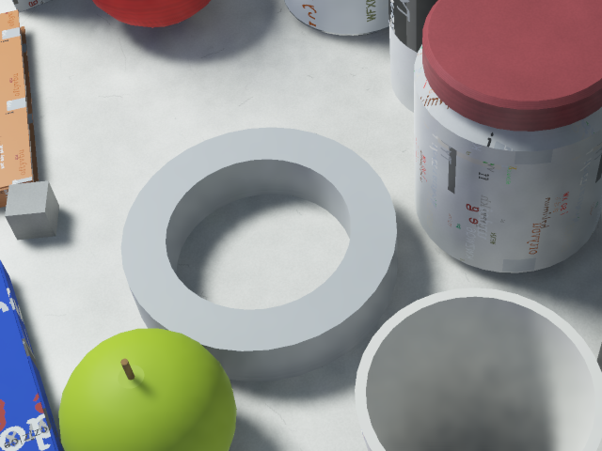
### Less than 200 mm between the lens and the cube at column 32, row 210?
No.

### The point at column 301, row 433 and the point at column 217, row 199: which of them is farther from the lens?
The point at column 217, row 199, I'd say.

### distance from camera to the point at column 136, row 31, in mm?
It's 542 mm away.

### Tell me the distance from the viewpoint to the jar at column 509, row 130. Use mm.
Around 363 mm.

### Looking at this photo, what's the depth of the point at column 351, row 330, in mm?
408 mm from the camera.

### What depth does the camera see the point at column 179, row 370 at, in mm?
The point at column 179, row 370 sits about 357 mm away.

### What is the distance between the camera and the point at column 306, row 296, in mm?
Close to 406 mm.

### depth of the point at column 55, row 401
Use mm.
Depth: 416 mm.

